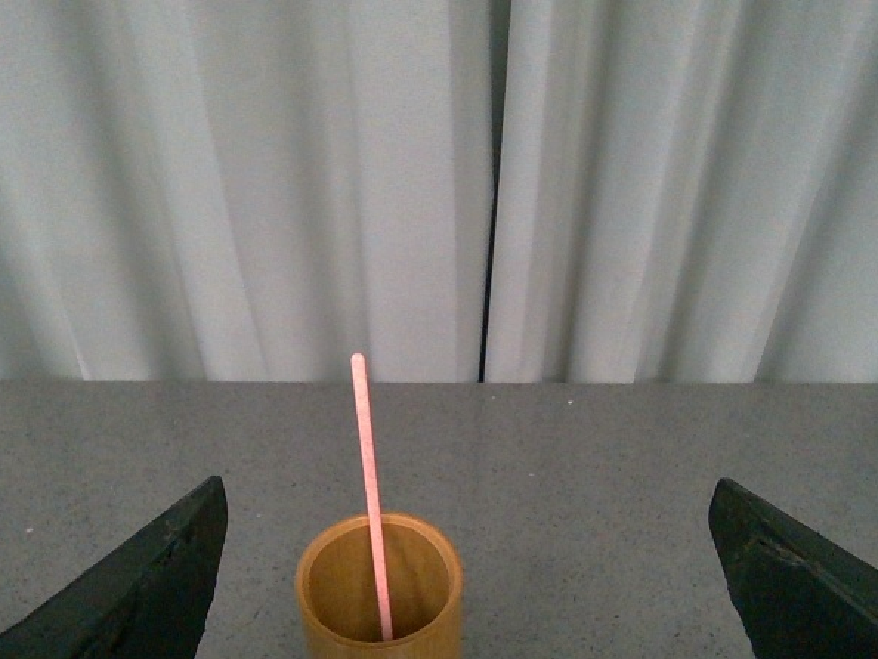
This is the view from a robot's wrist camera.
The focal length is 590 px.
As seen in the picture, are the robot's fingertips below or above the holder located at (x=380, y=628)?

Above.

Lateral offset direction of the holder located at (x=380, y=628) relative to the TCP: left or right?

Left.

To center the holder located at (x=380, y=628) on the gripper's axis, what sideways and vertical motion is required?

0.025 metres left, then 0.233 metres down.

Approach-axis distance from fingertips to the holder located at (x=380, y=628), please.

About 0.140 metres.

